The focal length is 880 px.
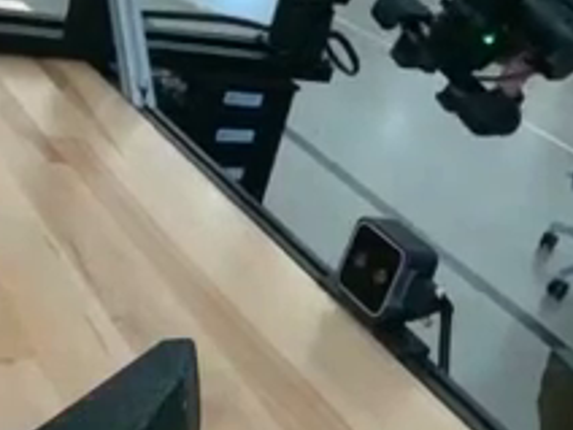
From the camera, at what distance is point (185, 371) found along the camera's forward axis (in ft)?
0.314

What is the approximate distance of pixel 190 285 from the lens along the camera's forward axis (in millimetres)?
485

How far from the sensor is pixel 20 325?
0.405 meters

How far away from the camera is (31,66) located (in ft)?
2.458

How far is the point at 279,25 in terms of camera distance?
0.978 m

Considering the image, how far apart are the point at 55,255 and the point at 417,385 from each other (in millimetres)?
204

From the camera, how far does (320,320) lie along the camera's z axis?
1.610 ft

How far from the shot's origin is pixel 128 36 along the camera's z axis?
0.770 m

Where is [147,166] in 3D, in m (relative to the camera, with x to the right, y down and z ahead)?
(-0.099, -0.035, 0.626)

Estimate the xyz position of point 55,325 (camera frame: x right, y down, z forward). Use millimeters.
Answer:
(-109, 52, 413)

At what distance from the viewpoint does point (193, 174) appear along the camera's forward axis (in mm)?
634

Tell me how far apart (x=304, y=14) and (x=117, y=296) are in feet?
1.902

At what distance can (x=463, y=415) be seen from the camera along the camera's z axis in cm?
43.7

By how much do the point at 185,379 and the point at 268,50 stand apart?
2.986ft

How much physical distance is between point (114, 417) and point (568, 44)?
2.009 ft

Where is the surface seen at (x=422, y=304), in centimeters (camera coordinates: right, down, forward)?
(7.7, 5.1, 49.6)
